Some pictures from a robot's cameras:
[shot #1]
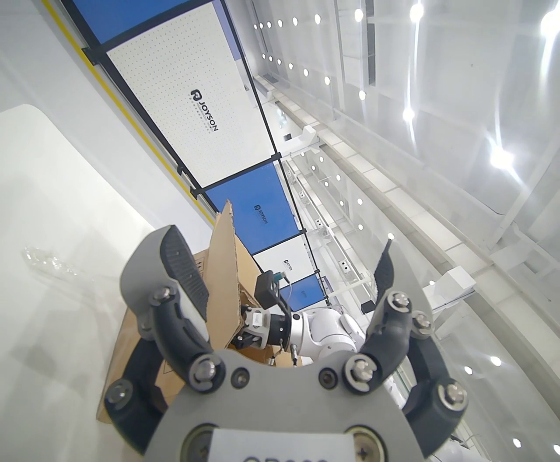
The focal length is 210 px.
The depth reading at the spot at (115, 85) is 1.74m.
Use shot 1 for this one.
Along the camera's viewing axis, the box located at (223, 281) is 0.26m out.
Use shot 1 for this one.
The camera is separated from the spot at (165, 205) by 1.85m.
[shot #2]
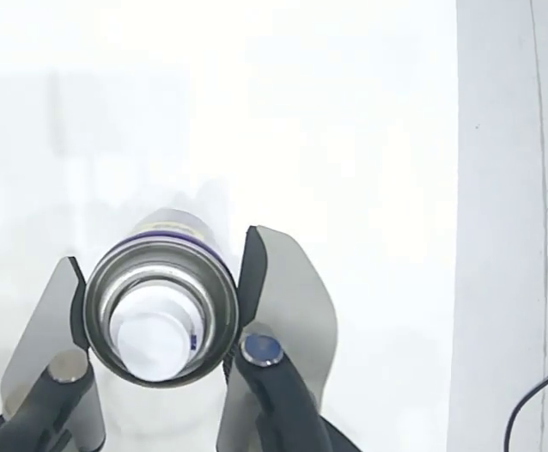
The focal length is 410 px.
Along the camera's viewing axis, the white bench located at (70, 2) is 0.18m out.
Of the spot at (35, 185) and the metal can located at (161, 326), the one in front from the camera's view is the metal can located at (161, 326).
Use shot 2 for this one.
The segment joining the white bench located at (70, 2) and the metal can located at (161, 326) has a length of 0.17m.
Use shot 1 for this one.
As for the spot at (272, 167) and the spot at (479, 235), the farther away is the spot at (479, 235).
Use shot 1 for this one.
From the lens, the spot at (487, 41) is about 4.62m away.
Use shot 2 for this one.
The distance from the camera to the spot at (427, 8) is 0.21m.
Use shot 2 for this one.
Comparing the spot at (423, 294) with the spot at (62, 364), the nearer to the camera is the spot at (62, 364).
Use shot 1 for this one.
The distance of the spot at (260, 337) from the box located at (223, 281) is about 0.18m.
